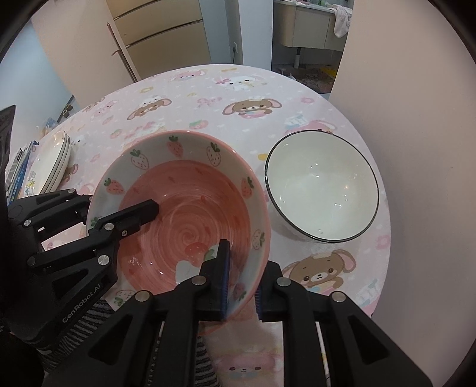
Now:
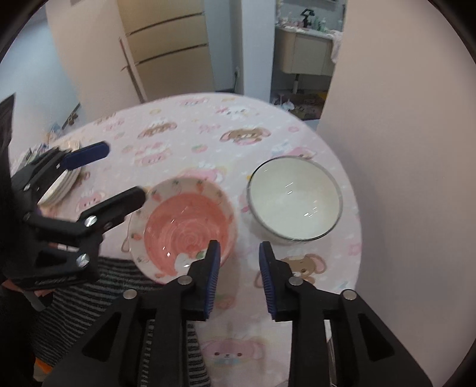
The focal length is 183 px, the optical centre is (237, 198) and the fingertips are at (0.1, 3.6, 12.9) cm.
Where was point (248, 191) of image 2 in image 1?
[265, 174]
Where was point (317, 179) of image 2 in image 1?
[347, 158]
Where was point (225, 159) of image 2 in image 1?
[230, 135]
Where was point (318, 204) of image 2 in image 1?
[350, 190]
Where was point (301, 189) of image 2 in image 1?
[328, 171]
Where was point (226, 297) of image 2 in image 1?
[242, 308]
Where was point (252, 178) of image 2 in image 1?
[269, 160]
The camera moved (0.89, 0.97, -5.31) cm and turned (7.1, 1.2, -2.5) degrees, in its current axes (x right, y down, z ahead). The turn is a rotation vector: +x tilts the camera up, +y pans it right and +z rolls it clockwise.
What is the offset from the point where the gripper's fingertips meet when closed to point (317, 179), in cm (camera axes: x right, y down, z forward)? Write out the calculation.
In image 1: (347, 158)
Lens distortion: too large to triangulate
Estimated depth ≈ 22.8 cm
Right of the camera ≈ 10.7 cm
Down from the camera ≈ -2.7 cm
From the fingertips = (right, down, depth) − fingertips = (10.7, -2.7, 22.8) − (0.1, 3.6, 12.9) = (10.6, -6.3, 9.9) cm
Is that point where the fingertips would close? no
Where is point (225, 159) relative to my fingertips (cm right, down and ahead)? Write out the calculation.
In image 1: (230, 135)
Lens distortion: small
Corrected for the turn = (230, 135) rotated by (-7.1, -1.2, 2.5) degrees = (229, 159)
Parallax in x = 229 − 225 = 4 px, too small to triangulate
Estimated depth ≈ 31.7 cm
Right of the camera ≈ -2.0 cm
Down from the camera ≈ -7.0 cm
From the fingertips = (right, down, depth) − fingertips = (-2.0, -7.0, 31.7) − (0.1, 3.6, 12.9) = (-2.1, -10.6, 18.8) cm
Is that point where the fingertips would close? no
